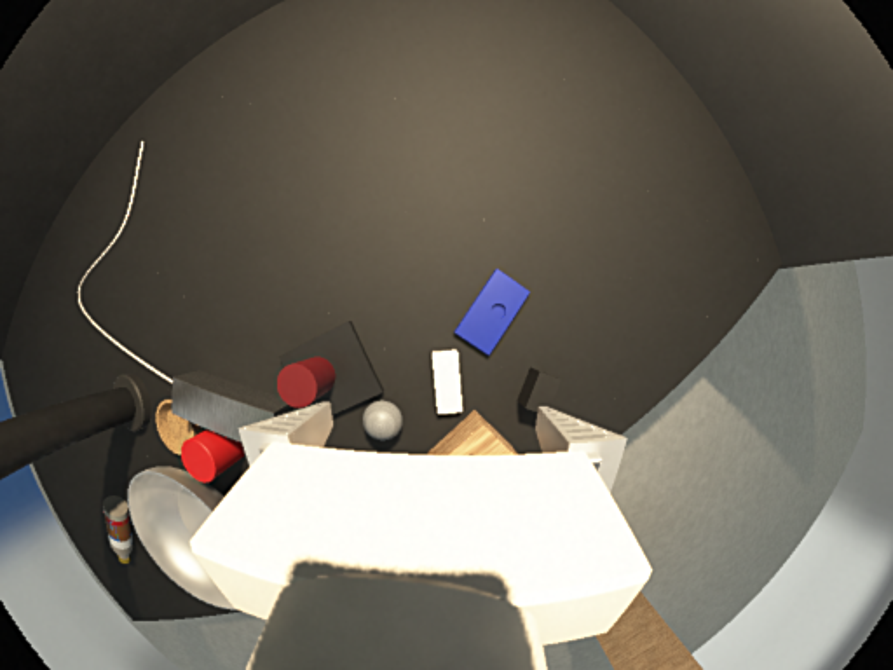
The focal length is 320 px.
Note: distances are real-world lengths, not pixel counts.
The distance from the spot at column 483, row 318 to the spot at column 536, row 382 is 8.9 centimetres.
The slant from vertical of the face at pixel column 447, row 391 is 89°.
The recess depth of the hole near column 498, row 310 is 0.5 centimetres.
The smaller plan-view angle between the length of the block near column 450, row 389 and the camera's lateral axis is 85°.
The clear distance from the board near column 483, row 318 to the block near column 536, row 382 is 5.0 centimetres.
